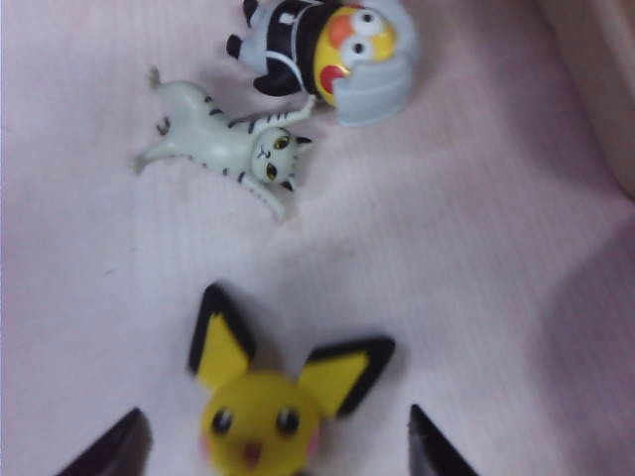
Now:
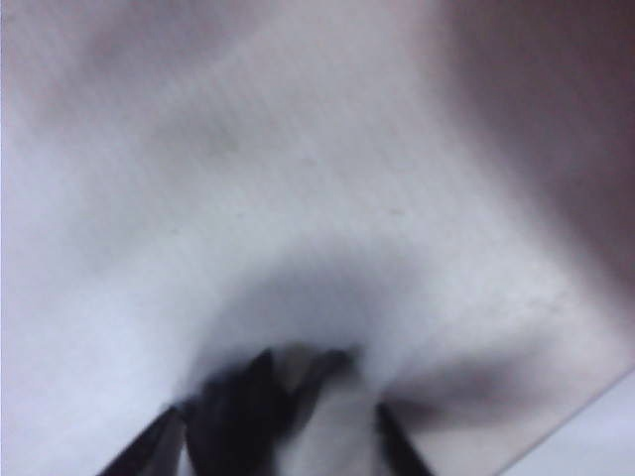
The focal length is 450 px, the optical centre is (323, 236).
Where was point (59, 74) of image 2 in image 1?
[326, 310]
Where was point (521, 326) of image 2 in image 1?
out of view
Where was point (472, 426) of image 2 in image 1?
out of view
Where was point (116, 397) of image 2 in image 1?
out of view
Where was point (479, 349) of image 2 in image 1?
out of view
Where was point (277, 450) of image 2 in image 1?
out of view
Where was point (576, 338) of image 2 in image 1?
out of view
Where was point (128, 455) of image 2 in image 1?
on the gripper
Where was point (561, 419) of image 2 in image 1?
out of view
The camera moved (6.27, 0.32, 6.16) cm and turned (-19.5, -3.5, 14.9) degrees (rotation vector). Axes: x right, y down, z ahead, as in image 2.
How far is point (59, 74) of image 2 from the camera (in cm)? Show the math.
Match in image 1: (326, 310)
Lens distortion: small
Corrected for the turn = (326, 310) rotated by (19.5, 3.5, -14.9) degrees = (353, 150)
Shift in x = 353 - 59 = 294 px
Pixels from centre = 353 - 323 = 30 px
Depth = (focal length × move right - pixels from centre × move ahead) / shift = (450 × 6.27 - 30 × 6.16) / 294 = (2821.5 - 184.8) / 294 = 2636.7 / 294 = 9.0 cm
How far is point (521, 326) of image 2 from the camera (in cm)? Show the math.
Match in image 1: out of view, so can't triangulate
Depth ≈ 9.5 cm
